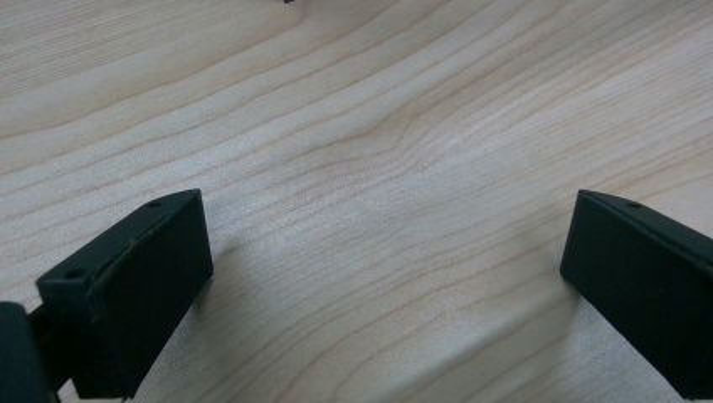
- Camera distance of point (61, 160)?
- 13.2 centimetres
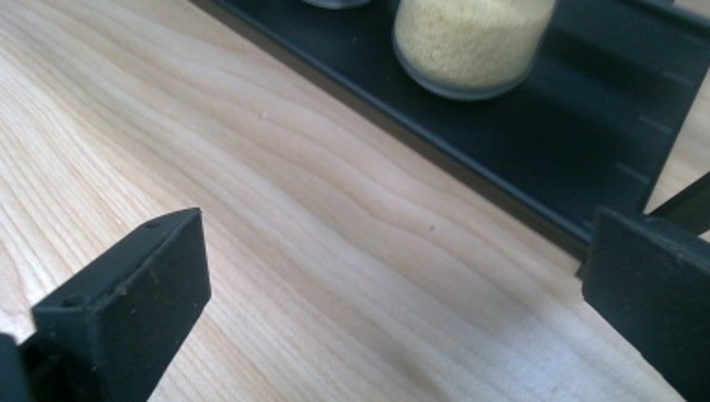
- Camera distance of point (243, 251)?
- 14.4 centimetres
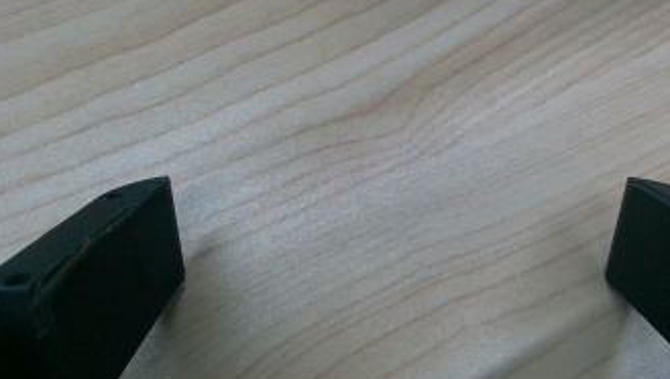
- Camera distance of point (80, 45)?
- 15.6 centimetres
